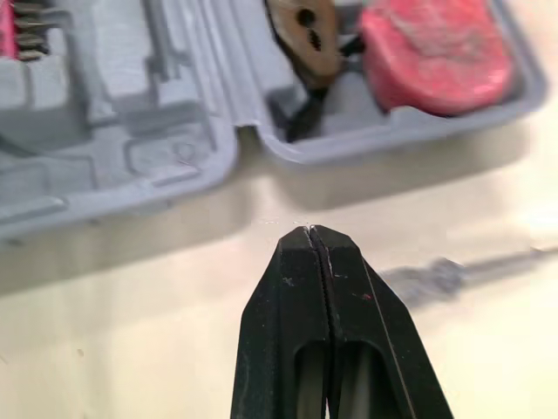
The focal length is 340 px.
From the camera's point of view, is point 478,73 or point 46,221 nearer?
point 46,221

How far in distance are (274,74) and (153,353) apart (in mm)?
109

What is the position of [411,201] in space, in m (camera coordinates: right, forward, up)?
(0.052, 0.136, 0.004)

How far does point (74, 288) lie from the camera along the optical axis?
0.117 m

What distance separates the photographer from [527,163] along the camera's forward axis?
145 millimetres

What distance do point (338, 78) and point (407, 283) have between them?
87 mm

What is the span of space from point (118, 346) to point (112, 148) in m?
0.069

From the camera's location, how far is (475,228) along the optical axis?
0.135 metres

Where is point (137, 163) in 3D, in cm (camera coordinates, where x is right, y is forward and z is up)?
(-5.2, 12.2, 1.7)

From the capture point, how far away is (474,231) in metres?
0.135

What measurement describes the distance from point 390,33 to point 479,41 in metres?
0.039

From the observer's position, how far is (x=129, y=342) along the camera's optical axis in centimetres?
11.5

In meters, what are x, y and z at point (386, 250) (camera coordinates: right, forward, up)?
(0.040, 0.130, -0.015)

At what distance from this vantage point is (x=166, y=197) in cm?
11.6

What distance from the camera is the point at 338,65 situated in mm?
134

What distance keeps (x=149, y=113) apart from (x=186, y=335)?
81 mm

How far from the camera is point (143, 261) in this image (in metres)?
0.121

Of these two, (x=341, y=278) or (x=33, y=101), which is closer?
(x=341, y=278)

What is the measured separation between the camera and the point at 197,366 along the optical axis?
0.115 m

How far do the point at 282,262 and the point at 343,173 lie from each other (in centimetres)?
6.5

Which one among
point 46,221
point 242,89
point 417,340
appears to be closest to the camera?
point 417,340

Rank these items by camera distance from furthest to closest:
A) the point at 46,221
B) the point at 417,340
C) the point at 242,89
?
the point at 242,89
the point at 46,221
the point at 417,340

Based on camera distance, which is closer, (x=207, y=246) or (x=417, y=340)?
(x=417, y=340)
